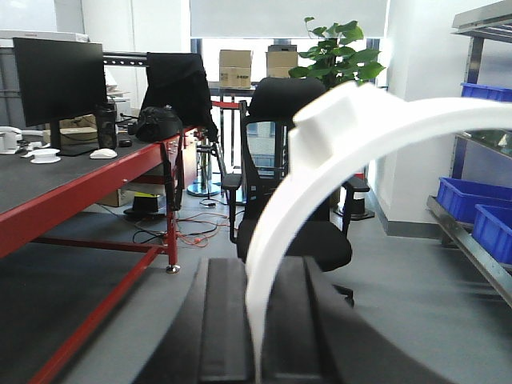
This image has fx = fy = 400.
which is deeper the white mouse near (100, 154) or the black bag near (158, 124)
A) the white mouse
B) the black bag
B

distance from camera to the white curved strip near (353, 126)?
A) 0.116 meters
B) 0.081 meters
B

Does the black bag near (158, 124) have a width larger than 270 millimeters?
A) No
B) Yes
A

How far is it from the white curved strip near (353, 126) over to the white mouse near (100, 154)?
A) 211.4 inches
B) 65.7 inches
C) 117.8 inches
B

